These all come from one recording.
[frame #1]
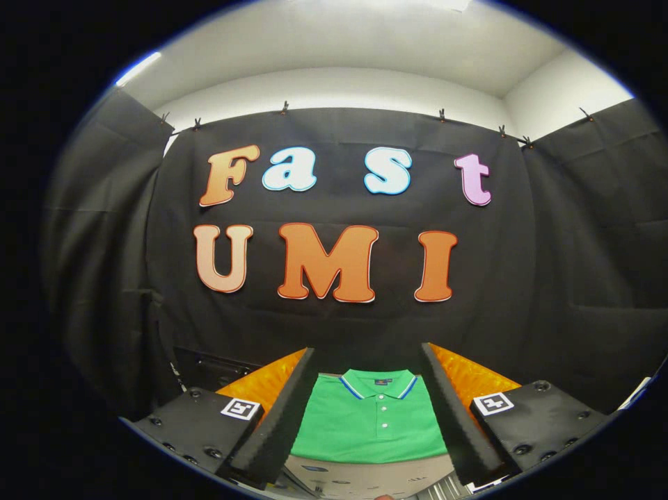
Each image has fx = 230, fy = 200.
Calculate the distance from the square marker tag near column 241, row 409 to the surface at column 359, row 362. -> 90.8 centimetres.
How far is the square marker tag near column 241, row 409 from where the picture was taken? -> 6.2 centimetres.
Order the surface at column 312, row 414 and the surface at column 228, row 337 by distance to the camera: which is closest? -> The surface at column 312, row 414.
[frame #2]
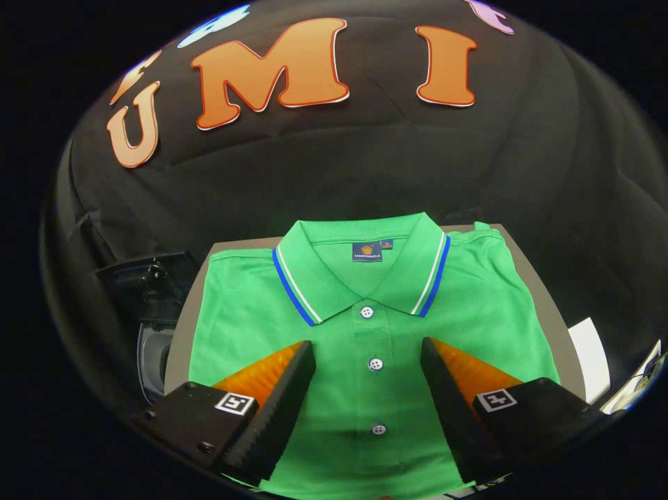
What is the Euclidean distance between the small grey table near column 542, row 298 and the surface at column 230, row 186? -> 70.0 centimetres.
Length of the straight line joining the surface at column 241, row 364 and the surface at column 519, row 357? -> 21.0 centimetres.
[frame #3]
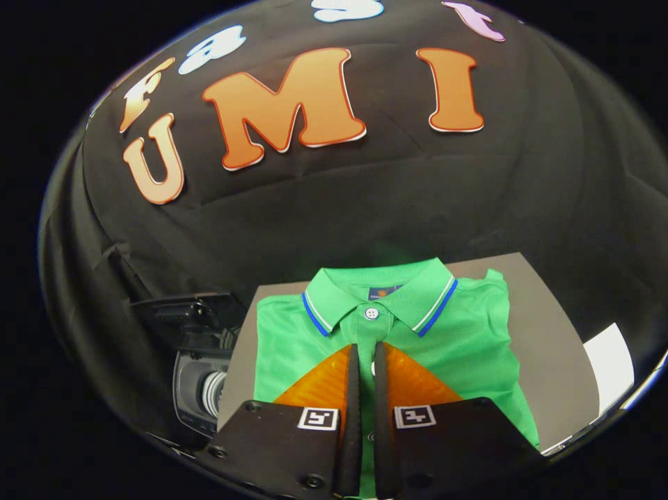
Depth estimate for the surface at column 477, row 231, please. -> 63.1 centimetres.
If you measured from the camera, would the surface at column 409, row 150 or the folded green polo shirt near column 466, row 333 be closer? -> The folded green polo shirt near column 466, row 333.
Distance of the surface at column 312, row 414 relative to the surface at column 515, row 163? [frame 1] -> 153.5 centimetres.
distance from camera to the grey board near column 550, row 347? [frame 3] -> 12.2 centimetres.
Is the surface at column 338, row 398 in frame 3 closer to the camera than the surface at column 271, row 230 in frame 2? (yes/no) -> Yes.
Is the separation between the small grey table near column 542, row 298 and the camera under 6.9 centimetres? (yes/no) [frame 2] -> No.
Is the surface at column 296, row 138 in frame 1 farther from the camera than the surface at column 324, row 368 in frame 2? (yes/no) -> Yes.
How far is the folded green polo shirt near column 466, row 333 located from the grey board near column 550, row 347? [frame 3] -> 11.2 centimetres.
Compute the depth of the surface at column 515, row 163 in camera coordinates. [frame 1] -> 90.4 centimetres.
